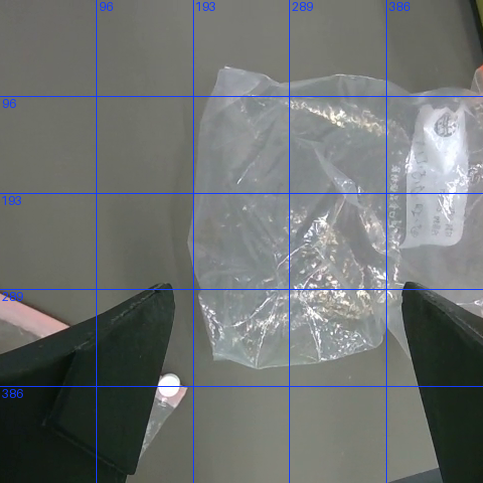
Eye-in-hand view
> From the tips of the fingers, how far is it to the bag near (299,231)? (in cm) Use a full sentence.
The straight-line distance between the gripper tips and the bag near (299,231) is 18.8 centimetres.
